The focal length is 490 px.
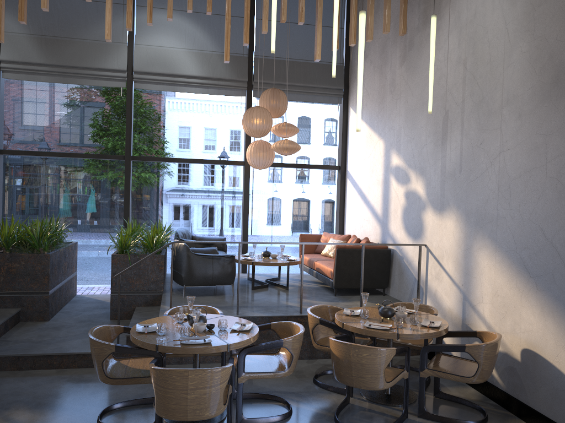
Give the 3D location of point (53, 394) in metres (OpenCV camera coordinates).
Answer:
(-2.15, 1.72, 4.59)

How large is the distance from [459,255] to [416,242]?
1023mm

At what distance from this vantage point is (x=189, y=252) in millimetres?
6571

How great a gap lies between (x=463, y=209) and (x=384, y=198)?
7.01 ft

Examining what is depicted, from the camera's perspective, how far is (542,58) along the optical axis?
4.27m

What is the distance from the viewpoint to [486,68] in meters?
5.04

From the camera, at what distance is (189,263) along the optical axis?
654cm

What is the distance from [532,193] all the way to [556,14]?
152 cm

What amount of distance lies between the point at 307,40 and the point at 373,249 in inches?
169

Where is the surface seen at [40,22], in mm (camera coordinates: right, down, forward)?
(-3993, -3112, 8058)

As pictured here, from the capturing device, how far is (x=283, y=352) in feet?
15.0

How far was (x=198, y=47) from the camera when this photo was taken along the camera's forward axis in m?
8.60

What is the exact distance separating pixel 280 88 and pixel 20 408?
6.47 meters

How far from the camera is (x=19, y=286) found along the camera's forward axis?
21.1 feet

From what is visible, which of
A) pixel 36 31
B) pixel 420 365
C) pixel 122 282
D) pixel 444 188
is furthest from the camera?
pixel 36 31

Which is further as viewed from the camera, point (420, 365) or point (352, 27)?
point (352, 27)

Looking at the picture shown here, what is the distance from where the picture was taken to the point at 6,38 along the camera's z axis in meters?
7.95

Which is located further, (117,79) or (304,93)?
(304,93)

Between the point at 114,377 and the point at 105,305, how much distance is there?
3.81 m

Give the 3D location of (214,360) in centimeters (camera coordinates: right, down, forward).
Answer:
(-77, 171, 560)

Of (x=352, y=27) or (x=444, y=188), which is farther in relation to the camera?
(x=352, y=27)

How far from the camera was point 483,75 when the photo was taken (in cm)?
509

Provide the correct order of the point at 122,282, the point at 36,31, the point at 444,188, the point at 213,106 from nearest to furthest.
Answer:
the point at 444,188, the point at 122,282, the point at 36,31, the point at 213,106
